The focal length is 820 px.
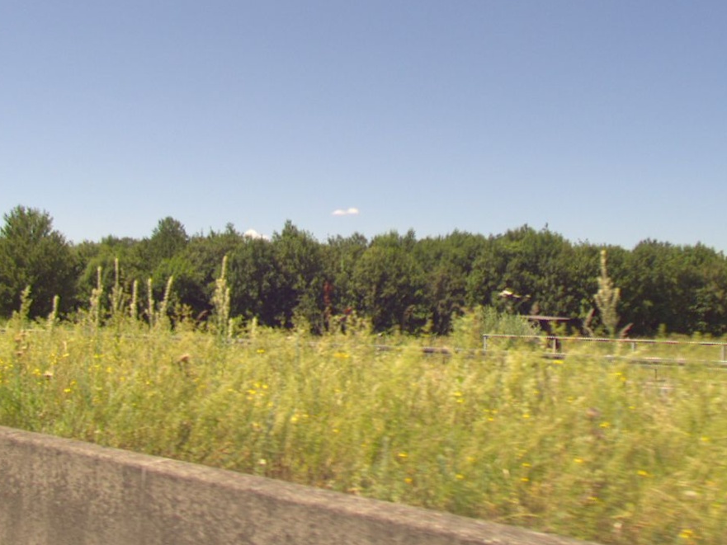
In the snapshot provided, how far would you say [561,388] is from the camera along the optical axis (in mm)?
4072

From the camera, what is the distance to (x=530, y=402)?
3.99 meters

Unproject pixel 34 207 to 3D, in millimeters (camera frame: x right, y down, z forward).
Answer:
(-31546, -6068, 76264)

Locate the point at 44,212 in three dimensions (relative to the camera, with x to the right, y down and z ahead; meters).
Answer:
(-30.48, -5.52, 75.96)

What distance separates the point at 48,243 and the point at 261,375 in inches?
2864

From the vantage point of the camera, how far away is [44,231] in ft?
247

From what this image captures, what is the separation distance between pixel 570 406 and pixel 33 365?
15.9 ft

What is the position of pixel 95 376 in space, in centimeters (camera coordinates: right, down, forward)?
(-250, 94, 745)

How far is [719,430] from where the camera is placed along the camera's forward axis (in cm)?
301

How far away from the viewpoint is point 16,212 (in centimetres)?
7610

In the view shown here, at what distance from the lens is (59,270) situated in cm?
7308

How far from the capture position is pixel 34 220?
76.8 metres

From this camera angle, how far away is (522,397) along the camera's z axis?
4.29m

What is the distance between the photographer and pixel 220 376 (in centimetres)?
648
